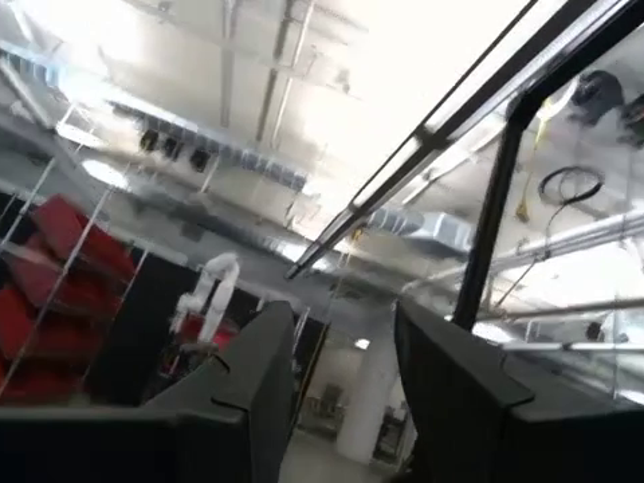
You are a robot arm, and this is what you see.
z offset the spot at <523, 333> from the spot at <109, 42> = 4.9 feet.
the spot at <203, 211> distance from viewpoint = 13.7 feet.
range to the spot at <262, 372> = 0.2 feet.
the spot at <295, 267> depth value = 14.5 feet.
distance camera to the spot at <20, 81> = 10.1 feet.
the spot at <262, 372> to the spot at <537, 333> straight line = 15.4 feet.
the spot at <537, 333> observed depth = 13.8 feet.
